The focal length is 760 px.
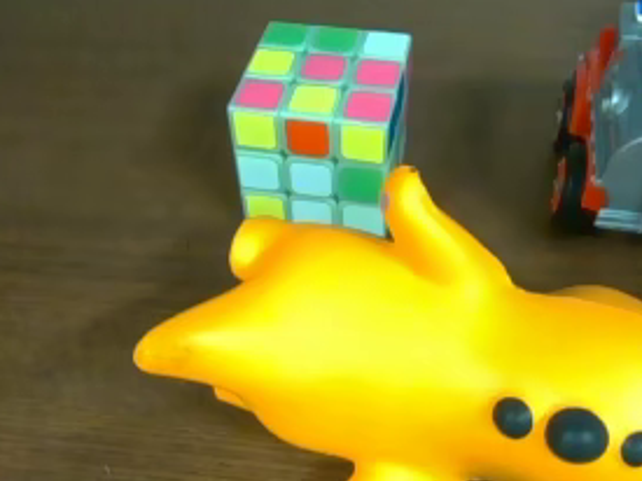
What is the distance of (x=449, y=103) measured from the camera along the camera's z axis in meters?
0.346

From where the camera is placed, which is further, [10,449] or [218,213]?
[218,213]

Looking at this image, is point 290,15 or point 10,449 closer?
point 10,449

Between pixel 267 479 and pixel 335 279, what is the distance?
0.071 meters

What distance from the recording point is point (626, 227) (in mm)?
253

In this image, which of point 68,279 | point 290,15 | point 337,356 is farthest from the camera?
point 290,15

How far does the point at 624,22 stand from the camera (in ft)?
0.882

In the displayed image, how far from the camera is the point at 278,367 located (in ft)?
0.631

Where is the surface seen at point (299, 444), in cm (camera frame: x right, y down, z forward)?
(-0.6, 5.8, 21.3)

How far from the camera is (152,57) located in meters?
0.382

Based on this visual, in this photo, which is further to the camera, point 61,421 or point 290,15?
point 290,15

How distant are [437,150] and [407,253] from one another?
14.0cm

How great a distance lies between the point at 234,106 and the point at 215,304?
0.088 m

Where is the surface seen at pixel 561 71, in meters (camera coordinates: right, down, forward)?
(0.114, -0.080, 0.361)

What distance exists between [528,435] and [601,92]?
0.140 metres

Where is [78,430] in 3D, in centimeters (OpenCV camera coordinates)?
(-7.7, 6.0, 23.9)

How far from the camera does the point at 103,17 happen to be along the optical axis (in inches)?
16.13

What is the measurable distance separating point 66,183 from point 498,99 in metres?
0.193

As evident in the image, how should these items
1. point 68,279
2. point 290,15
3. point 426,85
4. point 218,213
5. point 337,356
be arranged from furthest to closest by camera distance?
point 290,15 → point 426,85 → point 218,213 → point 68,279 → point 337,356

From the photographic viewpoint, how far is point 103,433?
238 mm

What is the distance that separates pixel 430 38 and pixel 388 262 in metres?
0.218

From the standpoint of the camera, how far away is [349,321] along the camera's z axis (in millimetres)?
191

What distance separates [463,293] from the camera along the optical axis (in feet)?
0.622
